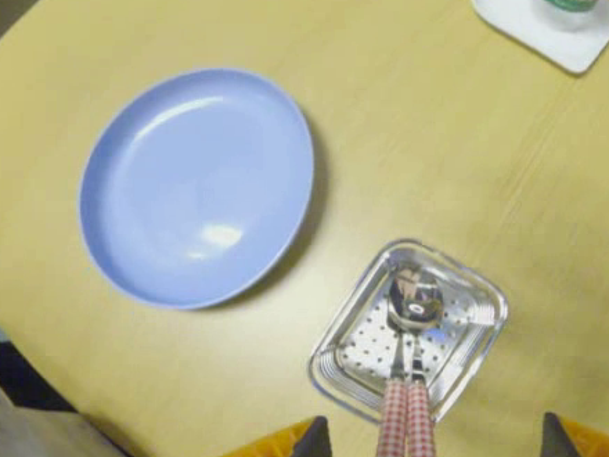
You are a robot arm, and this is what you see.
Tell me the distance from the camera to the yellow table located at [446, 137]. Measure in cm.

Approximately 34.4 centimeters

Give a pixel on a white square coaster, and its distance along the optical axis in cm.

[514, 4], 36.2 centimeters

